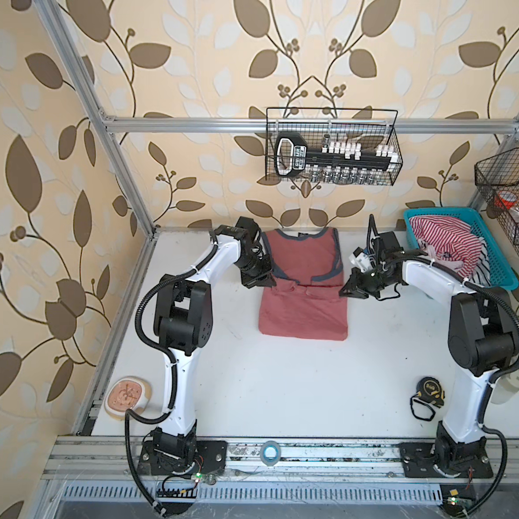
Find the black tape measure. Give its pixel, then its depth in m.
(429, 389), 0.831 m
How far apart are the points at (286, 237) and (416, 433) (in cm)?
72.4
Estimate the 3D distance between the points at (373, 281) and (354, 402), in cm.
31.7
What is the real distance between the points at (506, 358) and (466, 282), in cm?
13.9
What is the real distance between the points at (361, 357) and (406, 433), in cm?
21.0
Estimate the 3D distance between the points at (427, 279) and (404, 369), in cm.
38.0
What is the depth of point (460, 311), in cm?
53.1
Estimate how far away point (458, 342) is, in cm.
55.5
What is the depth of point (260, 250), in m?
0.896
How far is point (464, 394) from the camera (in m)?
0.579
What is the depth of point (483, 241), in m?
1.060
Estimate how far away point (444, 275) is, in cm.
62.4
